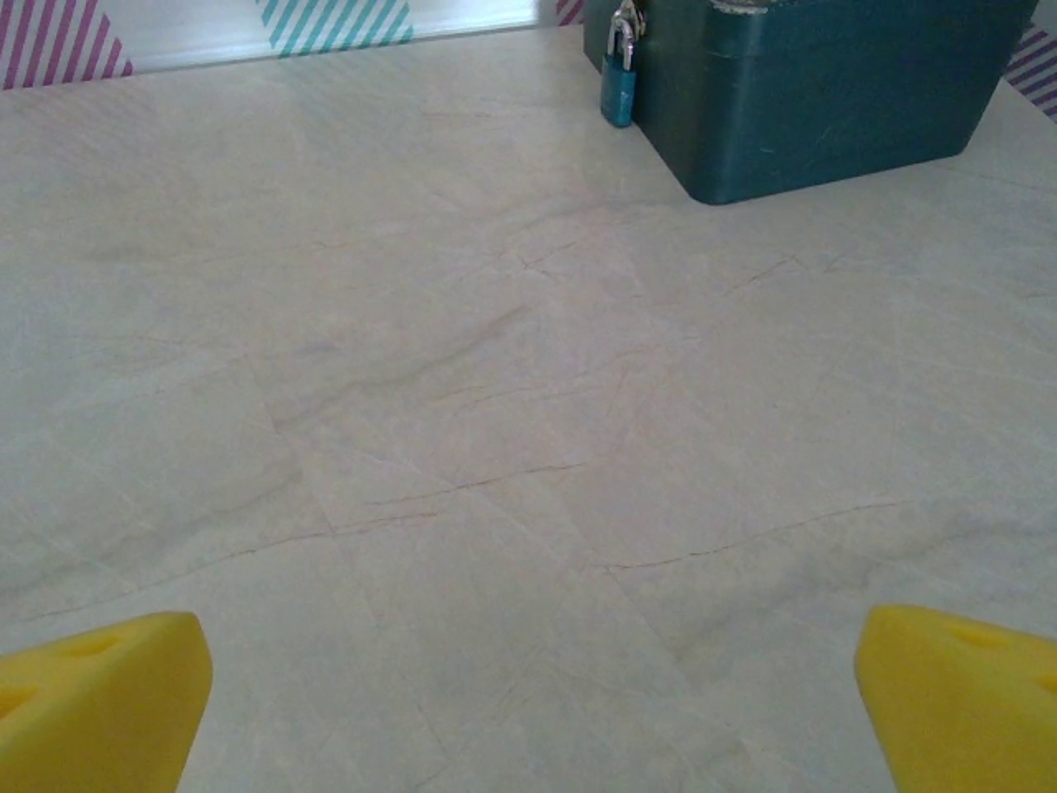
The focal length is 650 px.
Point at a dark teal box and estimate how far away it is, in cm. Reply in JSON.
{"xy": [826, 85], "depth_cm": 23.6}
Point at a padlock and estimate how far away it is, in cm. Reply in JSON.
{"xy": [620, 75], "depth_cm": 29.3}
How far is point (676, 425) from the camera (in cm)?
19.7
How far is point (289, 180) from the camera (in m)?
0.30
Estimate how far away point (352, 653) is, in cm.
16.0
